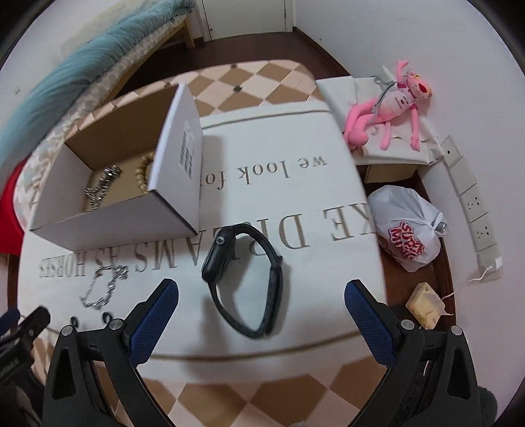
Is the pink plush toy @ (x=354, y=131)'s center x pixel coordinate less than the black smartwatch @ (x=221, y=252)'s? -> no
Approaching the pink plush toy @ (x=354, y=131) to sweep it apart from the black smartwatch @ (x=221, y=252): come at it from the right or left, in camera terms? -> left
